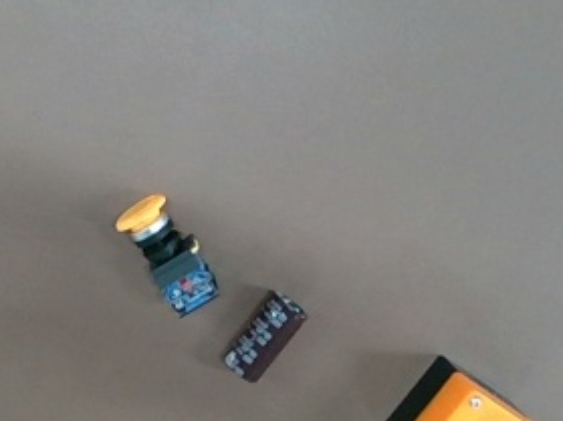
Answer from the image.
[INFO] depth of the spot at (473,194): 0.57 m
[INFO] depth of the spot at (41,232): 0.53 m
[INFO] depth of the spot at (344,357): 0.58 m
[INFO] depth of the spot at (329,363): 0.58 m
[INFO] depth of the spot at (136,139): 0.53 m
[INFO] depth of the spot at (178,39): 0.52 m
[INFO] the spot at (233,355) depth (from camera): 0.55 m
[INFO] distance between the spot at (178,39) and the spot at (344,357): 0.26 m
